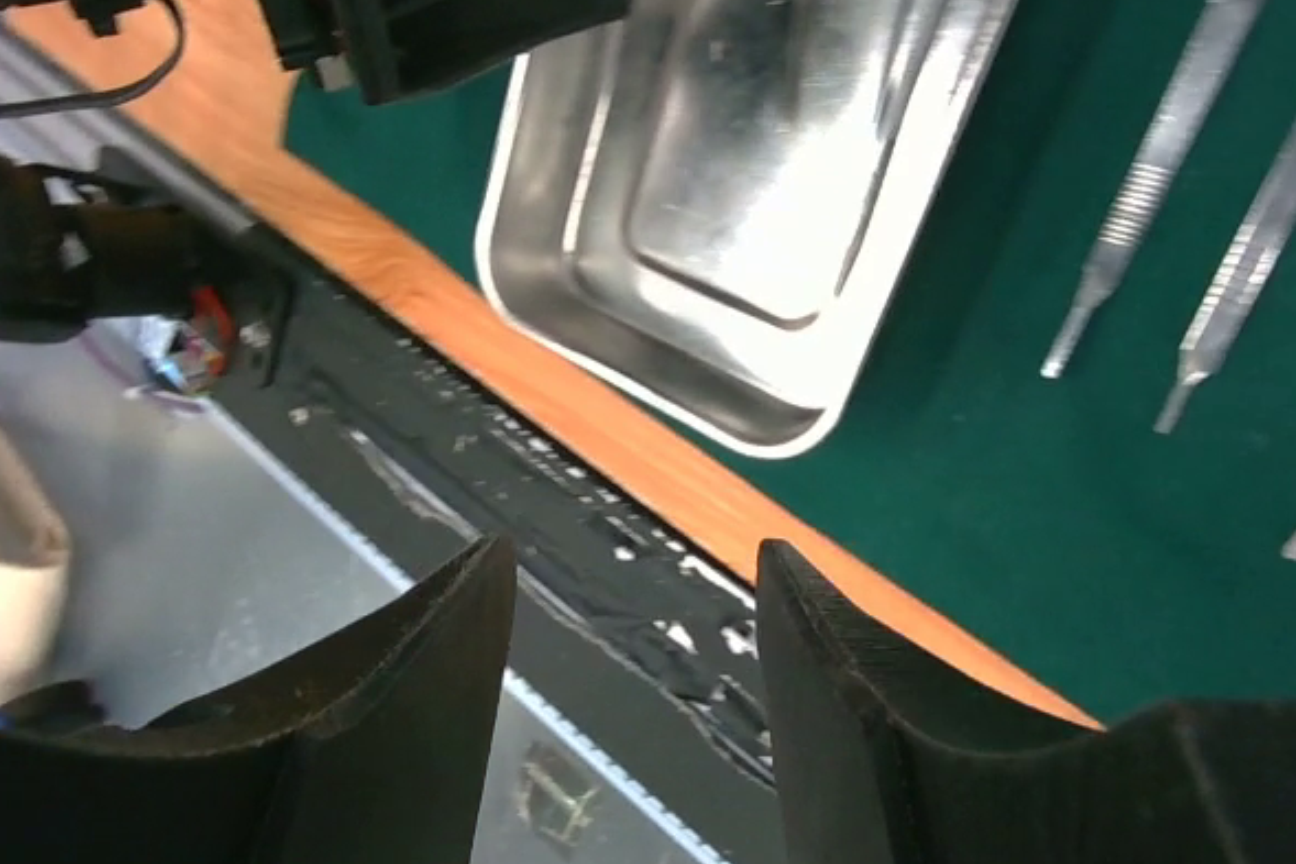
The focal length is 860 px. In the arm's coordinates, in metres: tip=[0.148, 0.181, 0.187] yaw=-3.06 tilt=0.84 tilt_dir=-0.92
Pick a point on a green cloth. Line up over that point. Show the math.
Green cloth: at (1099, 546)
Going straight down, the gripper lands at: (912, 427)
Gap right in the picture ≈ 0.062 m
Gap up in the picture ≈ -0.033 m
Picture right, in the arm's axes = (cos(yaw), sin(yaw)) = (cos(-3.06), sin(-3.06)) = (-0.997, -0.082)
Picture up, in the arm's axes = (-sin(yaw), cos(yaw)) = (0.082, -0.997)
Move = gap right × picture right + gap up × picture up = 0.062 × (-0.997, -0.082) + (-0.033) × (0.082, -0.997) = (-0.065, 0.028) m
Goal = tip + move = (0.148, 0.181) + (-0.065, 0.028) = (0.083, 0.209) m
Distance to move = √((-0.065)² + 0.028²) = 0.071 m
Lined up to begin with (within 0.02 m)? 0.071 ≥ 0.02, so no
